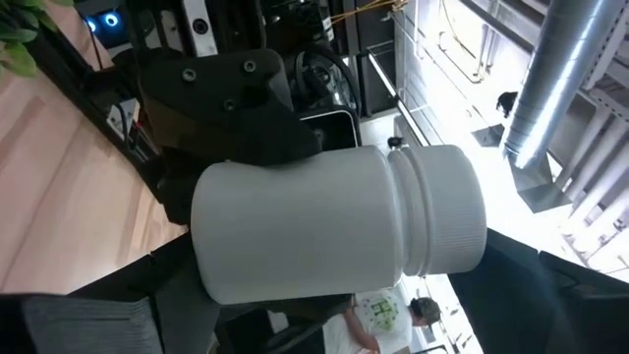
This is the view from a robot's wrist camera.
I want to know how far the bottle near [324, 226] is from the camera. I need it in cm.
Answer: 7.1
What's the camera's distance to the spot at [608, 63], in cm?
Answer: 177.6
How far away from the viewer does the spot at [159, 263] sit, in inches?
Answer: 2.7
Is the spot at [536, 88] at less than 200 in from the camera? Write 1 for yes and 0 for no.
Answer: 1
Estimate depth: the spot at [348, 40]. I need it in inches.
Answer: 180.8
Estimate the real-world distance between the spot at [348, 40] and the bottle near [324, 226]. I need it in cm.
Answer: 494.9
